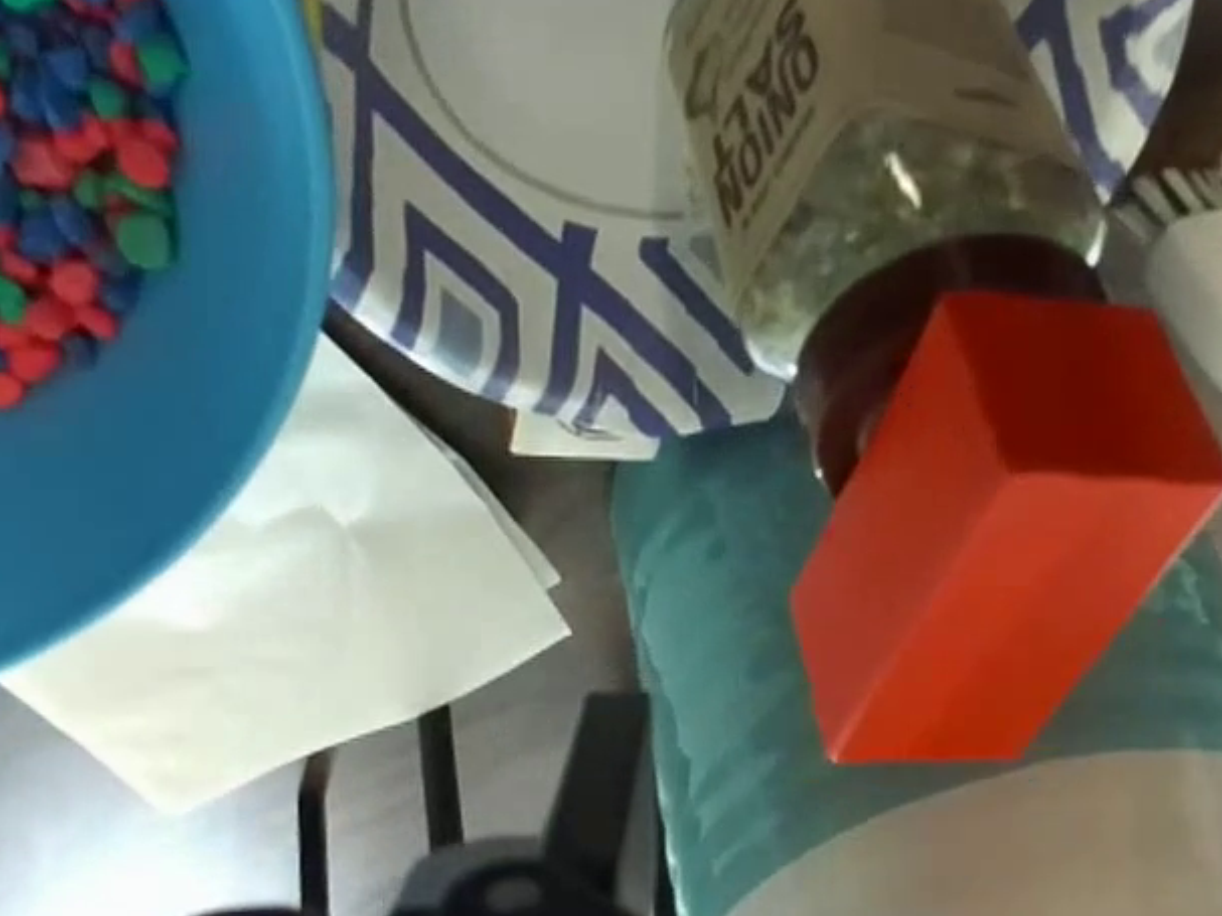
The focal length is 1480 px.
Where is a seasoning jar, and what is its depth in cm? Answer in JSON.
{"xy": [892, 182], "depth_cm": 19.1}
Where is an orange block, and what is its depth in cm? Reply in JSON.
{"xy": [1035, 490], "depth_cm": 15.6}
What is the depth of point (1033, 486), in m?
0.156
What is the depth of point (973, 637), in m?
0.178
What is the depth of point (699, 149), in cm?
23.5
